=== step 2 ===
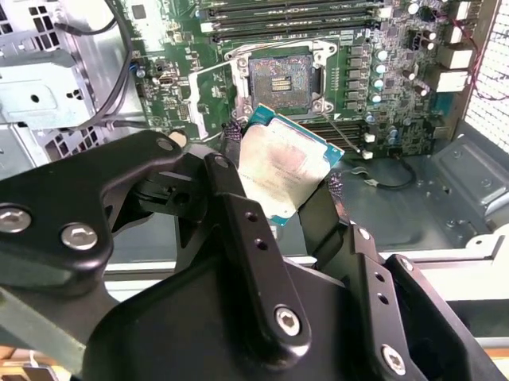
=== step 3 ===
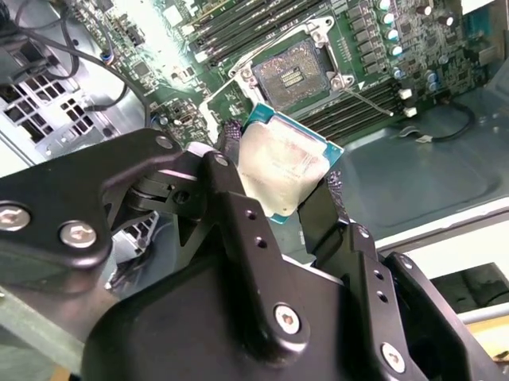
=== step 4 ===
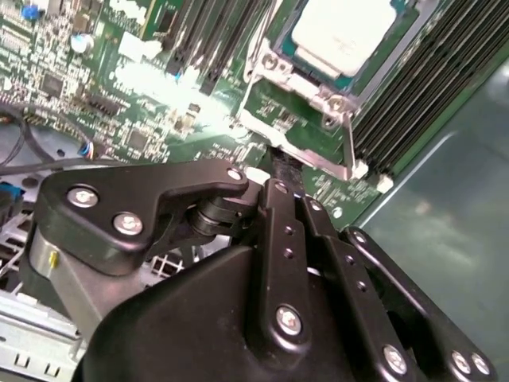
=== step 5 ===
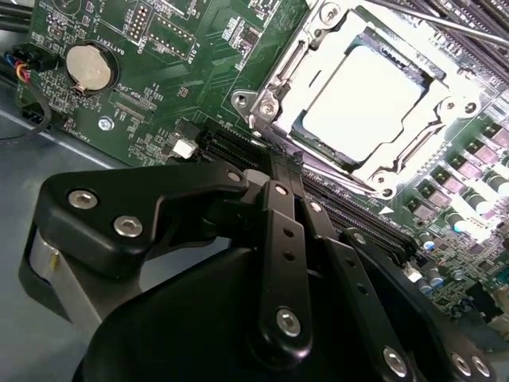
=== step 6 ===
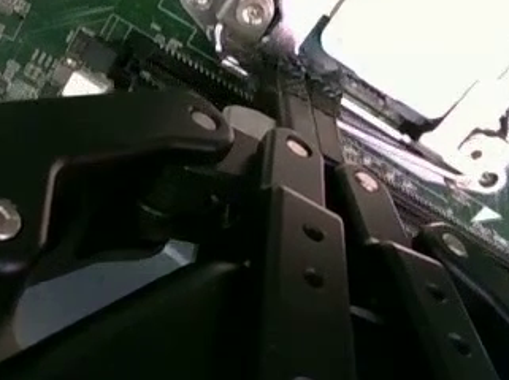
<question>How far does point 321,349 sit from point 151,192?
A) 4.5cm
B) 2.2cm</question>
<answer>A</answer>
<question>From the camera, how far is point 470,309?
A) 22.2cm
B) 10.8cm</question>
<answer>B</answer>
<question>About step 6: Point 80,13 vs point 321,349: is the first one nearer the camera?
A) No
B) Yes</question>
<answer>A</answer>
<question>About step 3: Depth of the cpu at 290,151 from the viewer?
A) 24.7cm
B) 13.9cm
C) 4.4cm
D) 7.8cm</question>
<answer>B</answer>
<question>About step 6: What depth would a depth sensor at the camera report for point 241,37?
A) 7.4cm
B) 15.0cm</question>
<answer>B</answer>
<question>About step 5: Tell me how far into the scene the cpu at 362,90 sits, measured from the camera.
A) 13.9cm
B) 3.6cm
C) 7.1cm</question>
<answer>A</answer>
